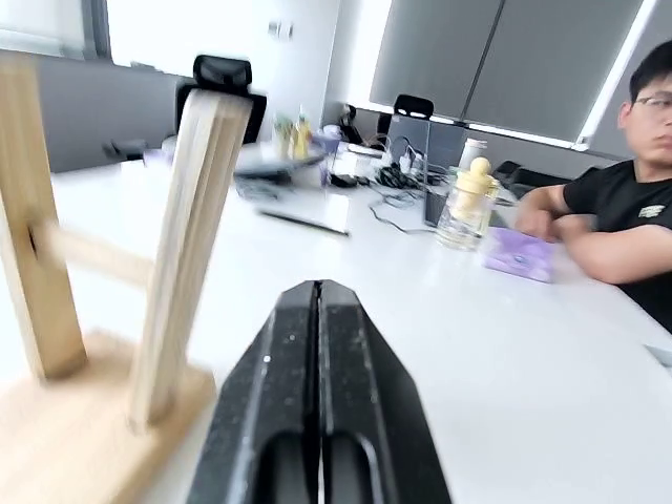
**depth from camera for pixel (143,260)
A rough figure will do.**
20 cm

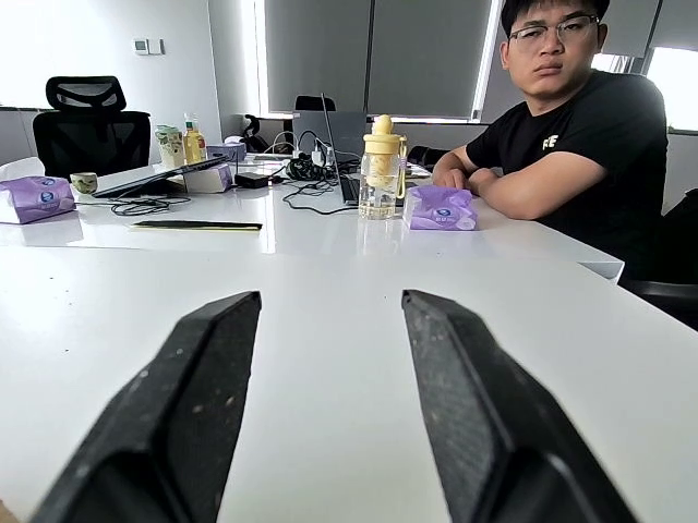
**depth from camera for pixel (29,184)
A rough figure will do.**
58 cm

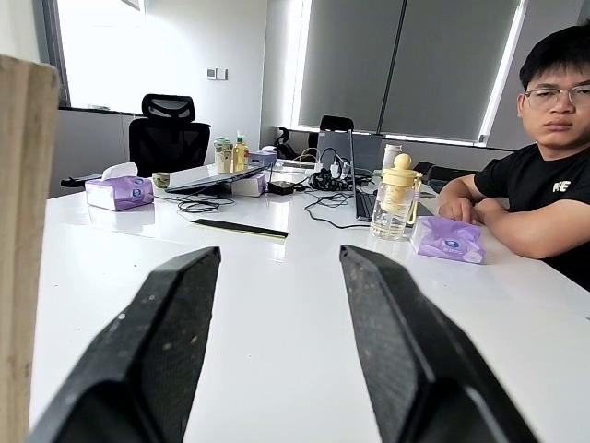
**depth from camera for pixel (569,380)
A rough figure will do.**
28 cm

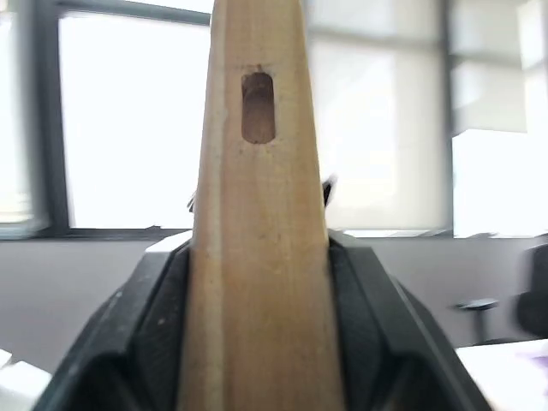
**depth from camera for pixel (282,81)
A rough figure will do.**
9 cm

